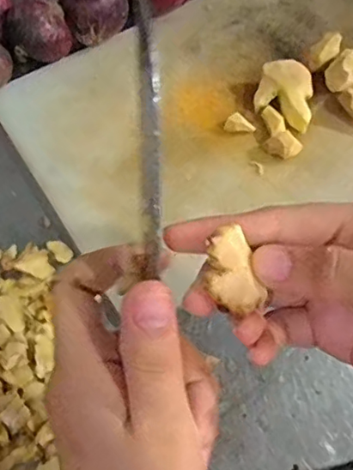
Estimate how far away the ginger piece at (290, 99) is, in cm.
45.3
